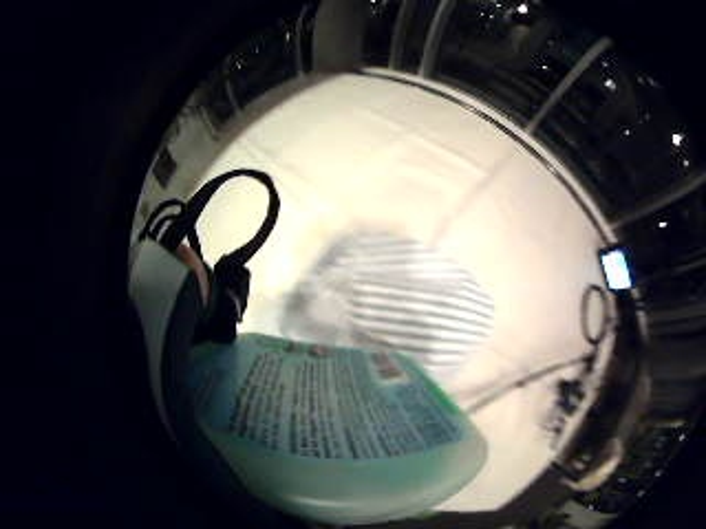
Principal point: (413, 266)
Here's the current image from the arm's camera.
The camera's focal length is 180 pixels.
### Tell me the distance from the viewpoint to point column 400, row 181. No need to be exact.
0.31 m

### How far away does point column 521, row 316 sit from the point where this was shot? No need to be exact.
0.26 m

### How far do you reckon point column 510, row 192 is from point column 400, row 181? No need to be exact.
0.23 m

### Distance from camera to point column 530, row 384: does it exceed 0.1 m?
Yes

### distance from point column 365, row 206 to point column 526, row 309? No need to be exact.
0.32 m

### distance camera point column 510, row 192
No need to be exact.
0.33 m

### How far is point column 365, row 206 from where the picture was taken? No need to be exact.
0.29 m

